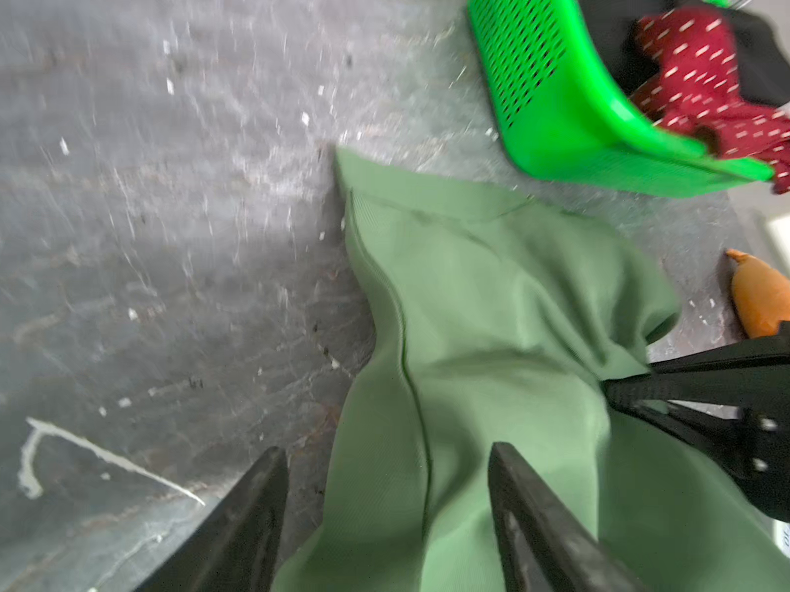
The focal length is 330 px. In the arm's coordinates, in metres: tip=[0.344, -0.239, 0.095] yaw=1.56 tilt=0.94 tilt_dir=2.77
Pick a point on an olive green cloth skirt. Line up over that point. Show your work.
Olive green cloth skirt: at (506, 307)
Spot straight below the gripper: (319, 452)
Offset right in the image: about 0.099 m
Offset up in the image: about 0.073 m
Image right, in the arm's axes = (cos(yaw), sin(yaw)) = (cos(1.56), sin(1.56)) = (0.011, 1.000)
Image up, in the arm's axes = (-sin(yaw), cos(yaw)) = (-1.000, 0.011)
Move = offset right * image right + offset up * image up = 0.099 * (0.011, 1.000) + 0.073 * (-1.000, 0.011) = (-0.072, 0.100) m
Target = tip + move = (0.344, -0.239) + (-0.072, 0.100) = (0.272, -0.139) m
Length of the move = sqrt((-0.072)^2 + 0.100^2) = 0.123 m
Already lined up (within 0.02 m)? 0.123 >= 0.02, so no
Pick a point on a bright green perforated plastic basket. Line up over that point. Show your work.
Bright green perforated plastic basket: at (557, 113)
Spot straight below the gripper: (319, 452)
Offset right in the image: about 0.133 m
Offset up in the image: about 0.199 m
Image right, in the arm's axes = (cos(yaw), sin(yaw)) = (cos(1.56), sin(1.56)) = (0.011, 1.000)
Image up, in the arm's axes = (-sin(yaw), cos(yaw)) = (-1.000, 0.011)
Move = offset right * image right + offset up * image up = 0.133 * (0.011, 1.000) + 0.199 * (-1.000, 0.011) = (-0.198, 0.135) m
Target = tip + move = (0.344, -0.239) + (-0.198, 0.135) = (0.146, -0.104) m
Length of the move = sqrt((-0.198)^2 + 0.135^2) = 0.240 m
Already lined up (within 0.02 m)? 0.240 >= 0.02, so no
